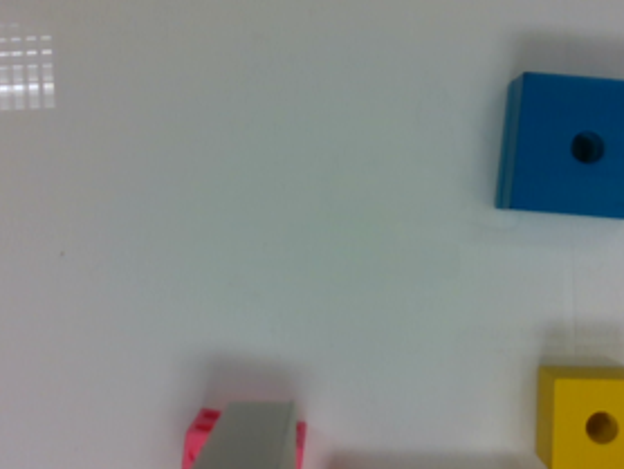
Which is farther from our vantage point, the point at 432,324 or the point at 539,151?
the point at 432,324

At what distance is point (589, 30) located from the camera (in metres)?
0.367

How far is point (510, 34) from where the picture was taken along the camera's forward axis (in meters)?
0.368

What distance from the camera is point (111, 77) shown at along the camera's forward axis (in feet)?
1.229

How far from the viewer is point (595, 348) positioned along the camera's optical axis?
0.373 metres

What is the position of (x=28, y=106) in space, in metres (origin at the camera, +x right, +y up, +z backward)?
(-0.152, 0.068, -0.376)

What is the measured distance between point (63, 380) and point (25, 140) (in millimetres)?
131

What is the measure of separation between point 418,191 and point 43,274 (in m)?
0.208

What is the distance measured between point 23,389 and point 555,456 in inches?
11.19

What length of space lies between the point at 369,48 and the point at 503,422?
0.216 meters

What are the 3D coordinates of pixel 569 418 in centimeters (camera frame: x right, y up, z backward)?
(13.1, -9.4, -34.9)

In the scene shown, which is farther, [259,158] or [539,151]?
[259,158]

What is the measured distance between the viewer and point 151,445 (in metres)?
0.381

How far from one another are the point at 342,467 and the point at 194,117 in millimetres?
207

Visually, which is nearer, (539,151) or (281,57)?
(539,151)

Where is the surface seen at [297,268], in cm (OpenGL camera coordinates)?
(-0.8, -1.8, -37.5)

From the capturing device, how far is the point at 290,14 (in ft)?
1.217

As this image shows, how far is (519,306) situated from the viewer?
373 millimetres

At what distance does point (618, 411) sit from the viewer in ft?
1.141

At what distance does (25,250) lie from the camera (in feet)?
1.243

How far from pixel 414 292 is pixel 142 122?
0.569ft
